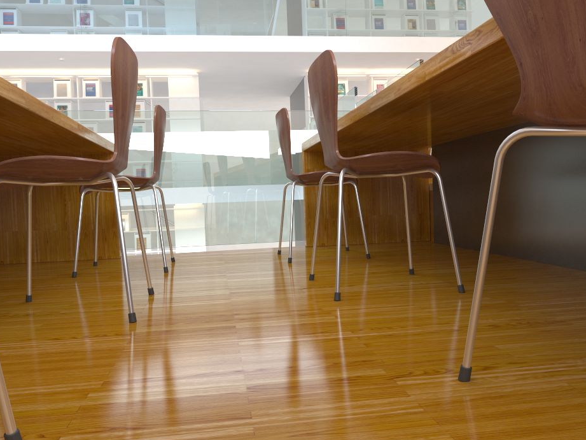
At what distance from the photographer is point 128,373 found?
947 millimetres

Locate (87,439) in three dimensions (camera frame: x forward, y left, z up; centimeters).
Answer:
(68, 25, -27)

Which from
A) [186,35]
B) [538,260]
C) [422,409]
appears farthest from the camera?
[186,35]

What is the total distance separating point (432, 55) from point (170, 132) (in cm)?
621

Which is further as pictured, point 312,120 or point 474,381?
point 312,120

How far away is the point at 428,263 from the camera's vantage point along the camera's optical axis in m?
2.30

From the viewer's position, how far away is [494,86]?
4.86ft

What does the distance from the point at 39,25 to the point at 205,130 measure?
5.58 m

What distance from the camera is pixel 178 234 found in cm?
319

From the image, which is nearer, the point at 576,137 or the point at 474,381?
the point at 474,381

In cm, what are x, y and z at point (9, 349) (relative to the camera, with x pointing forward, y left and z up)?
(114, 57, -26)

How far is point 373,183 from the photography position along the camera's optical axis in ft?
10.9

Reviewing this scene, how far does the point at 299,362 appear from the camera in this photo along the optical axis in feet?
3.18

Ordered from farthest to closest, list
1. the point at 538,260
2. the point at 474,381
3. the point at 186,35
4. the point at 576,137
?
the point at 186,35 > the point at 538,260 > the point at 576,137 > the point at 474,381

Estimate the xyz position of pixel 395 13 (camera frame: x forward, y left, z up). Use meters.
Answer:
(8.19, -1.49, 3.00)

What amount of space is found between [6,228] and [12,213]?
0.08 metres

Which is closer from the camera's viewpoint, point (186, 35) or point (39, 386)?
point (39, 386)

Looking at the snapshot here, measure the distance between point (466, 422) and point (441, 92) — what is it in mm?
1054

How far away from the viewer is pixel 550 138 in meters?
2.09

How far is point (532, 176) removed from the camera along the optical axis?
2220 millimetres

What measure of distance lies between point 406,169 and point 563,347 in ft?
2.78

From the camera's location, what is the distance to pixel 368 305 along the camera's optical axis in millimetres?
1449

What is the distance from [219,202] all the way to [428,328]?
2.20 m
